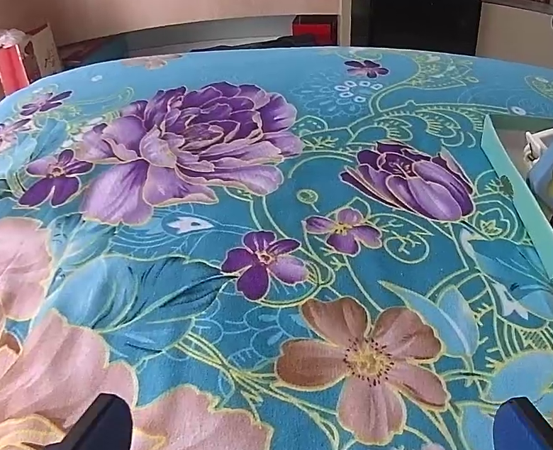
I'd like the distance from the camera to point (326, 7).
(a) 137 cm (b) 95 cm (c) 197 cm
(a) 137 cm
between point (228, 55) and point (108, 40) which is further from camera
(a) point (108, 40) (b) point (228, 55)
(a) point (108, 40)
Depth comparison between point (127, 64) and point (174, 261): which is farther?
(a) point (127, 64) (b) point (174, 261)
(a) point (127, 64)
